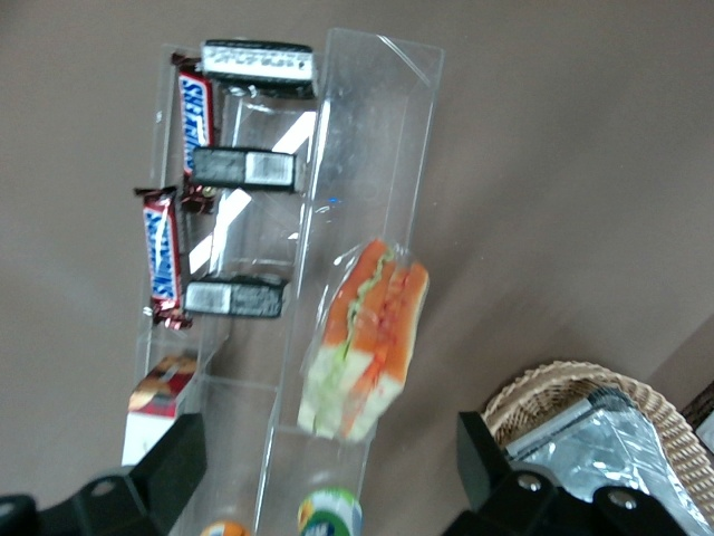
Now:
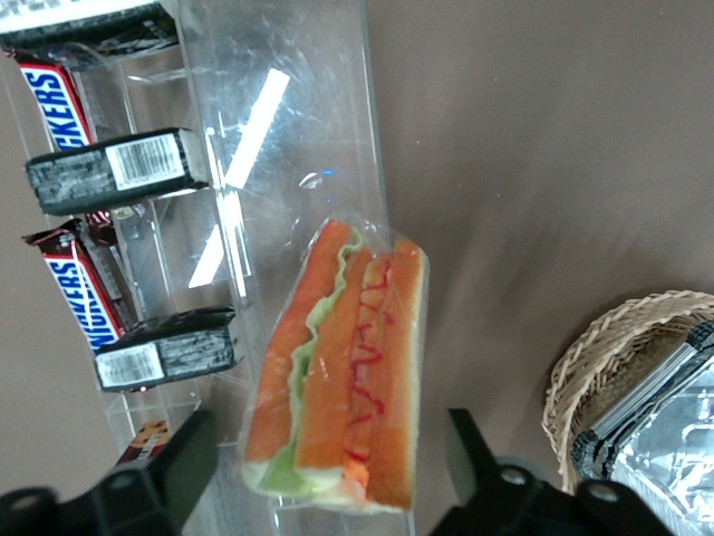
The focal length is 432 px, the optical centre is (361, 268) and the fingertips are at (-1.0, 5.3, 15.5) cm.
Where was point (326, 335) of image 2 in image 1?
[368, 299]
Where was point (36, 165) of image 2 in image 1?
[200, 151]
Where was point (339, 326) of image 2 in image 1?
[375, 298]
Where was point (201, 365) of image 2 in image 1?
[257, 310]
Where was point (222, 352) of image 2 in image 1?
[274, 305]
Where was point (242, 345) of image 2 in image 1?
[287, 305]
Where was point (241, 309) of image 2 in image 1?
[298, 280]
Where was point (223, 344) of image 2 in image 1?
[276, 300]
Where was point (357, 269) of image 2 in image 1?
[387, 272]
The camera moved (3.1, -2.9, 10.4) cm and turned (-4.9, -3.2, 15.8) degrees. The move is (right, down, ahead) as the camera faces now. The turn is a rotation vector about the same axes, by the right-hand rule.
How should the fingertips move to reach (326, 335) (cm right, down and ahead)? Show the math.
In image 1: (368, 299)
Lens distortion: small
Without the rotation = (368, 299) rotated by (4.9, 3.2, -15.8) degrees = (395, 256)
Disparity in y = 256 - 335 = -79 px
Pixels from centre = 256 - 268 = -12 px
Depth = (focal length * move down - pixels from centre * move ahead) / disparity = (432 * (-2.9) - (-12) * 10.4) / (-79) = (-1252.8 - (-124.8)) / (-79) = -1128 / (-79) = 14.3 cm
Right of the camera = (x - centre x) * depth / focal length = (326 - 361) * 14.3 / 432 = -1.2 cm
Down from the camera = (y - centre y) * depth / focal length = (335 - 268) * 14.3 / 432 = 2.2 cm
From the fingertips = (right, down, depth) - fingertips = (-1.2, 2.2, 14.3) - (-1.0, 5.3, 15.5) = (-0.2, -3.1, -1.2) cm
Between the fingers? no
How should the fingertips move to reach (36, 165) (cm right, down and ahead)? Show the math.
In image 1: (200, 151)
Lens distortion: small
Without the rotation = (200, 151) rotated by (4.9, 3.2, -15.8) degrees = (193, 159)
Disparity in x = 193 - 36 = 157 px
Pixels from centre = 193 - 361 = -168 px
Depth = (focal length * move right - pixels from centre * move ahead) / disparity = (432 * 3.1 - (-168) * 10.4) / 157 = (1339.2 - (-1747.2)) / 157 = 3086.4 / 157 = 19.7 cm
Right of the camera ~ -15.1 cm
Down from the camera ~ -4.8 cm
From the fingertips = (right, down, depth) - fingertips = (-15.1, -4.8, 19.7) - (-1.0, 5.3, 15.5) = (-14.1, -10.1, 4.2) cm
Between the fingers? no
